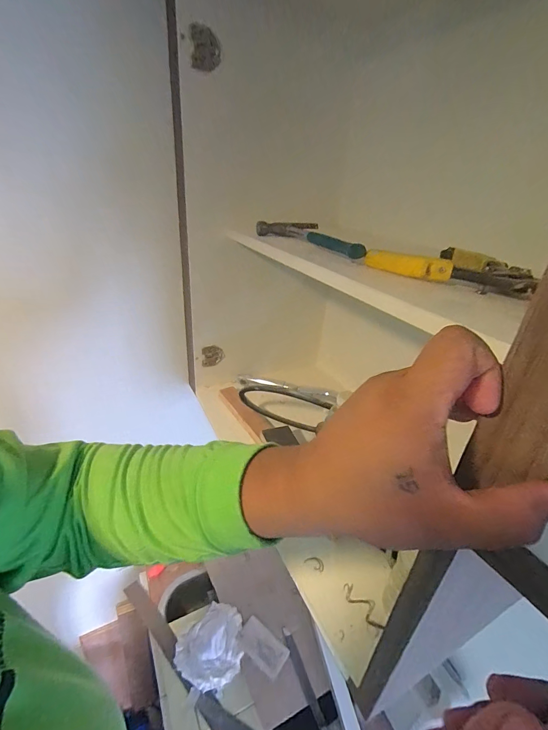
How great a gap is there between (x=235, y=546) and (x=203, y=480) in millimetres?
47

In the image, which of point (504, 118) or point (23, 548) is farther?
point (504, 118)

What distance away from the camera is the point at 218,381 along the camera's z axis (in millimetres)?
836

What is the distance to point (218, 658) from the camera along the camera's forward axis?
0.83 metres

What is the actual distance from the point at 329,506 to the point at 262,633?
929 mm

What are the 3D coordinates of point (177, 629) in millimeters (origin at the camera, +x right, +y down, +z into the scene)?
(-258, 710, 908)

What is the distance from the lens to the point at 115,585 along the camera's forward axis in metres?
1.09

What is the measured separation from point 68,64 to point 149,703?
78.94 inches

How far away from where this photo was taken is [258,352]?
0.83 m

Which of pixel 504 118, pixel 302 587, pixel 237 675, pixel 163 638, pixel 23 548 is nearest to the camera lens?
pixel 23 548

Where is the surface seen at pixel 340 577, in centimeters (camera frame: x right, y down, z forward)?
(8.7, 28.1, 44.5)

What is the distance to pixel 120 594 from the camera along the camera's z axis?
3.581 ft

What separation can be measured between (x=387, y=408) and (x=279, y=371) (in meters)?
0.70

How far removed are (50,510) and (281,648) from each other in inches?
34.12

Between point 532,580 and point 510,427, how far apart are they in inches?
3.09

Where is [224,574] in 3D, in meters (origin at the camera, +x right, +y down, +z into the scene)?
(-0.148, 0.626, 1.009)

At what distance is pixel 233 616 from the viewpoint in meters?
0.90

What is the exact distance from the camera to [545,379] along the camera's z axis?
0.486 ft

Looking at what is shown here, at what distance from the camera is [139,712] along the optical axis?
1357mm

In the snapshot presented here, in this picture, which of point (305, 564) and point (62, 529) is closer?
point (62, 529)

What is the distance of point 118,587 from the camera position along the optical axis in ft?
3.57

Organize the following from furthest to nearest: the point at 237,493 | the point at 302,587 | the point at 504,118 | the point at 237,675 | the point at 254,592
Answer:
the point at 254,592 > the point at 237,675 > the point at 504,118 > the point at 302,587 > the point at 237,493

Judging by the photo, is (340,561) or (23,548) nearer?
(23,548)
